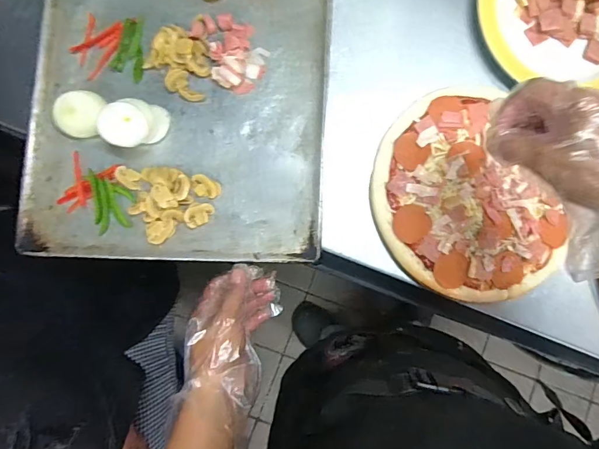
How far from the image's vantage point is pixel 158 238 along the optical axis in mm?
492

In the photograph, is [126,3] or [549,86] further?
[126,3]

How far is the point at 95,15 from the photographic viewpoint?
0.53m

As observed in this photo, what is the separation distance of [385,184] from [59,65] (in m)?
0.40

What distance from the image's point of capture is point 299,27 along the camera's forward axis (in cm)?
50.4

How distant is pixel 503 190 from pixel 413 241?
0.13 m

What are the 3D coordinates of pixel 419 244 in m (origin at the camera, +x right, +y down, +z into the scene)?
(0.143, 0.023, 0.480)

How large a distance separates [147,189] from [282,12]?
0.27 m

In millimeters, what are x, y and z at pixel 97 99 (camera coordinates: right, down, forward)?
(-225, -143, 498)

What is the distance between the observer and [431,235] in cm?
47.7

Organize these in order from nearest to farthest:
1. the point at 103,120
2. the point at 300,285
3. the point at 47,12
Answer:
the point at 103,120 → the point at 47,12 → the point at 300,285

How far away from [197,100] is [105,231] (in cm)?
18.3

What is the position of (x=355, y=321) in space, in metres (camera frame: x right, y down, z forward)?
(0.186, 0.310, 1.338)

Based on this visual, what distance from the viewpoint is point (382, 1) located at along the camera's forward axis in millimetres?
531

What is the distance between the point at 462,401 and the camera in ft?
1.03

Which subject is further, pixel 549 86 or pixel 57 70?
pixel 57 70

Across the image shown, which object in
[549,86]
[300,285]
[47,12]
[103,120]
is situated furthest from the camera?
[300,285]

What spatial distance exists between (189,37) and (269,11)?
10.2 cm

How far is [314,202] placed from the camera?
491 mm

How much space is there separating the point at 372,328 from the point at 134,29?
107.6cm

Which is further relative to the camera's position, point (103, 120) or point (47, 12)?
point (47, 12)

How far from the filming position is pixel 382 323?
1.31 meters

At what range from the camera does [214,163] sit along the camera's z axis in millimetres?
505
